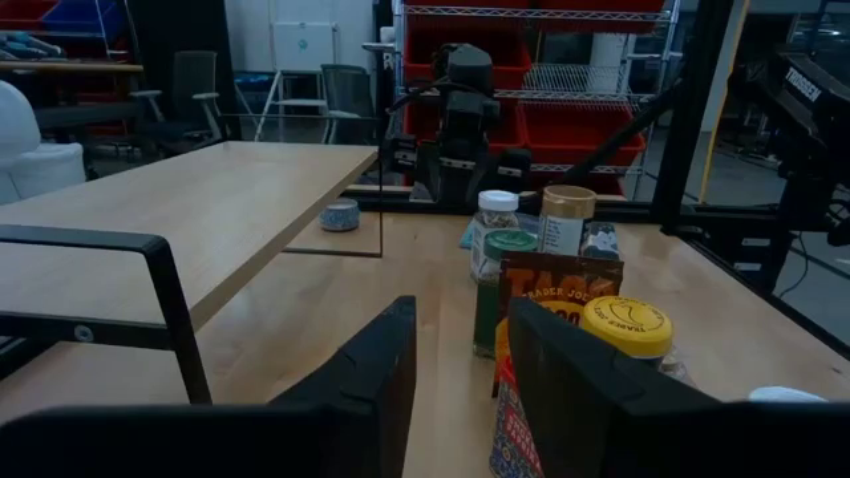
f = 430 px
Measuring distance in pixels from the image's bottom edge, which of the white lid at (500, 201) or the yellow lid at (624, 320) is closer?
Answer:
the yellow lid
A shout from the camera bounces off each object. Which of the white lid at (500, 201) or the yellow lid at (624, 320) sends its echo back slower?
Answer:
the white lid
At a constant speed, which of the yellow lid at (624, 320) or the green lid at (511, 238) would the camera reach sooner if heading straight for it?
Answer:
the yellow lid
